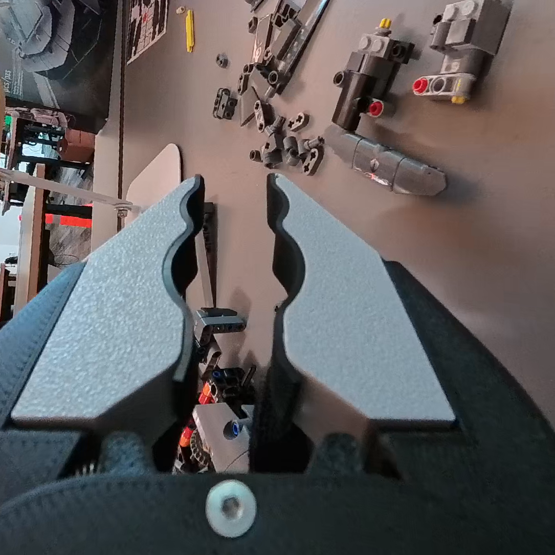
[request] Range to pixel (493, 175)?
[a] 6 inches
[b] 1 inch
[c] 3 inches
[d] 2 inches
[reply] [a] 6 inches
[request] Please compute the straight-line distance between pixel (290, 18) and pixel (149, 31).
[a] 12 inches
[b] 26 inches
[reply] [a] 12 inches
[request] Give me the direct distance from pixel (159, 175) to pixel (493, 175).
[a] 45 inches
[b] 24 inches
[c] 85 inches
[d] 13 inches
[reply] [d] 13 inches
